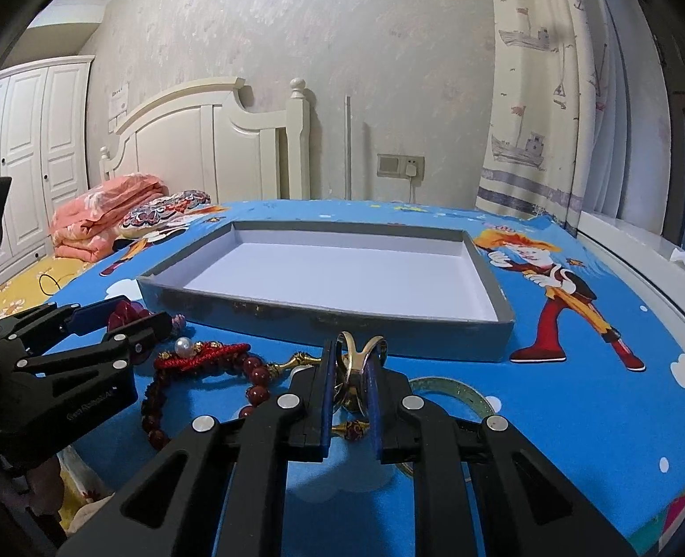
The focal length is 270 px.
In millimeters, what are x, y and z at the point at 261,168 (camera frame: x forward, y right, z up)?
(1009, -329, 446)

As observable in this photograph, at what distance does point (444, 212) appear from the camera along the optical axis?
0.500m

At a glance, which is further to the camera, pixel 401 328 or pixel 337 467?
pixel 401 328

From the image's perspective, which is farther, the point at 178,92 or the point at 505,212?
the point at 178,92

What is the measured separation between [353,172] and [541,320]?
0.922m

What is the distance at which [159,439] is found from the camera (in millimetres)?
94

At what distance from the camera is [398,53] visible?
0.737 meters

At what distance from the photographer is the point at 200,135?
99.8cm

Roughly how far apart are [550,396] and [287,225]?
312 mm

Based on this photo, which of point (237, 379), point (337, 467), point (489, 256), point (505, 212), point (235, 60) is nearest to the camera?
point (337, 467)

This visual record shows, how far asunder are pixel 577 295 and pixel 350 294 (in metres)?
0.249

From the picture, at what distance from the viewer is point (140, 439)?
0.316 feet

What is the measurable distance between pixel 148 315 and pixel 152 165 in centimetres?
147.4

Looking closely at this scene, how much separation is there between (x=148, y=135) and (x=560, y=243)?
5.678ft

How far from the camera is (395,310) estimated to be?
0.203 m

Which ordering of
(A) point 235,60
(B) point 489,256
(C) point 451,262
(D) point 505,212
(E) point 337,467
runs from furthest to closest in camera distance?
(A) point 235,60
(D) point 505,212
(B) point 489,256
(C) point 451,262
(E) point 337,467

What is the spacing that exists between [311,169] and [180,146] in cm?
69.5

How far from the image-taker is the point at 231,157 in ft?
3.349

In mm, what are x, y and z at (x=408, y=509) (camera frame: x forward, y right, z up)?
(78, 26, -93)

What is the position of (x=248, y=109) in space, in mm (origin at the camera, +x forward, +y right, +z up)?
(952, -400, 719)

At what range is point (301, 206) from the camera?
1.731ft

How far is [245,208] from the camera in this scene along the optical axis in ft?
1.646

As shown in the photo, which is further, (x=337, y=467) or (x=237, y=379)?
(x=237, y=379)
